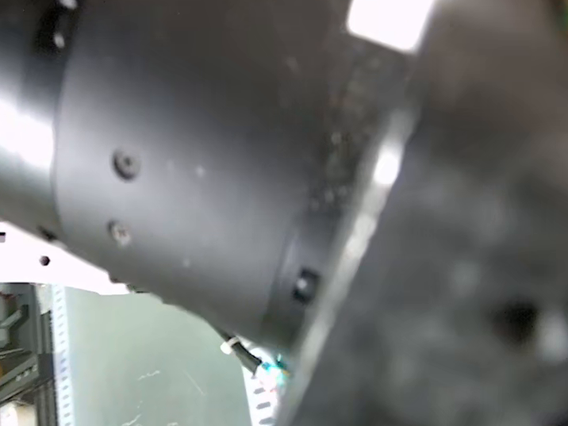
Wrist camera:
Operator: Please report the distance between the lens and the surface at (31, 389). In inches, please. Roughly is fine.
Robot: 28
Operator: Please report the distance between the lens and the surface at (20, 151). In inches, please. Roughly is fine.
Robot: 3
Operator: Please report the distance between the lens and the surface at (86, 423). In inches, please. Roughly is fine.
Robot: 24
